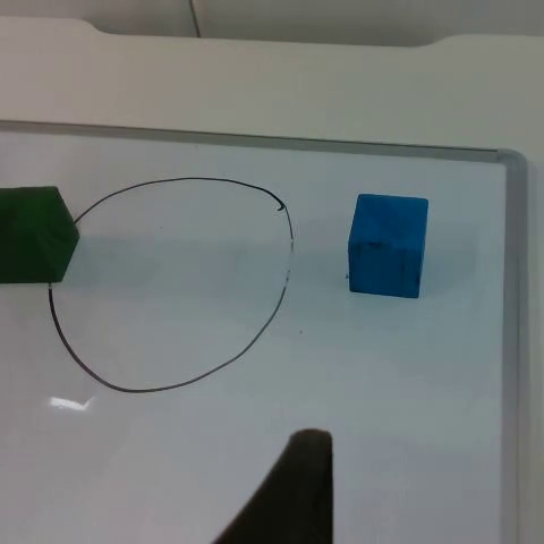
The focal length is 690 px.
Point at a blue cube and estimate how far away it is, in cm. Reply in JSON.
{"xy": [387, 245], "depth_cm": 44.1}
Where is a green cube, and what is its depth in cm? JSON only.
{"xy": [34, 234], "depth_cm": 46.3}
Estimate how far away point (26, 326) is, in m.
0.474
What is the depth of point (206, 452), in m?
0.405
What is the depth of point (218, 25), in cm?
76.2
